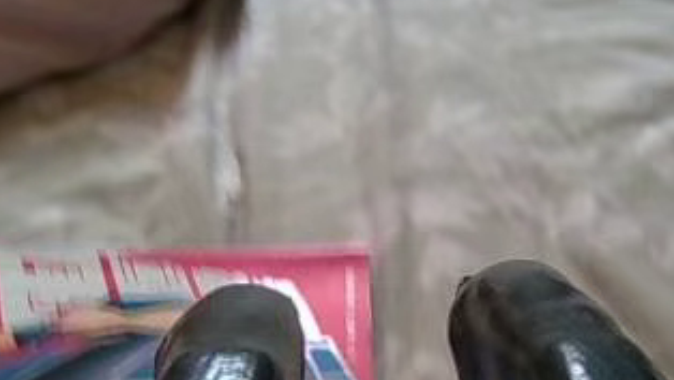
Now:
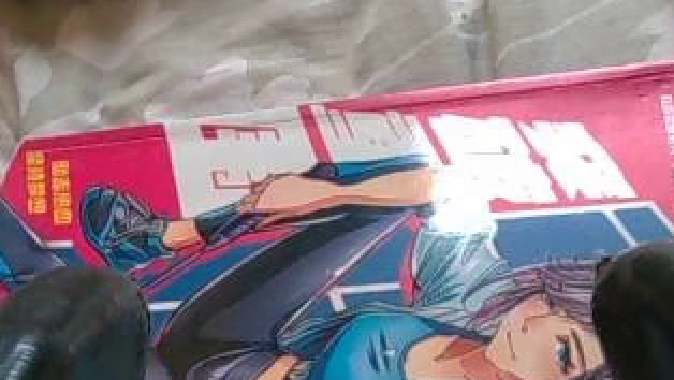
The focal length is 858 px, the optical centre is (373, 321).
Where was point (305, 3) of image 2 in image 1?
[111, 172]
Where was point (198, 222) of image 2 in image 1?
[15, 334]
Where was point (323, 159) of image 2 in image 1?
[113, 296]
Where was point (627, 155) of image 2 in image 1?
[320, 310]
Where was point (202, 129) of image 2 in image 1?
[23, 262]
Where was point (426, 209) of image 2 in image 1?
hidden
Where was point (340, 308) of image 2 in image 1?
out of view
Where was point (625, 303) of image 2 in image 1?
on the gripper
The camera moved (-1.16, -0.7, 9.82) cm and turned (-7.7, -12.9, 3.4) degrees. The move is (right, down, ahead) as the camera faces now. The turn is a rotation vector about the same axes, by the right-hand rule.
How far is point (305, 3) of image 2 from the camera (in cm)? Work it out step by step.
Same point in image 1: (111, 172)
Lens distortion: small
Without the rotation = (111, 172) rotated by (7.7, 12.9, -3.4) degrees = (296, 69)
Disparity in y = 69 - 3 = 66 px
Pixels from centre = 69 - 321 = -252 px
Depth = (focal length * move down - pixels from centre * move ahead) / disparity = (858 * (-0.7) - (-252) * 9.82) / 66 = (-600.6 - (-2474.64)) / 66 = 1874.04 / 66 = 28.4 cm
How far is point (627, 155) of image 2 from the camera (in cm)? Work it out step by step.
Same point in image 1: (320, 310)
Lens distortion: small
Without the rotation = (320, 310) rotated by (7.7, 12.9, -3.4) degrees = (511, 190)
Disparity in x = 511 - 627 = -116 px
Pixels from centre = 511 - 373 = 138 px
Depth = (focal length * move right - pixels from centre * move ahead) / disparity = (858 * (-1.16) - 138 * 9.82) / (-116) = (-995.28 - 1355.16) / (-116) = -2350.44 / (-116) = 20.3 cm
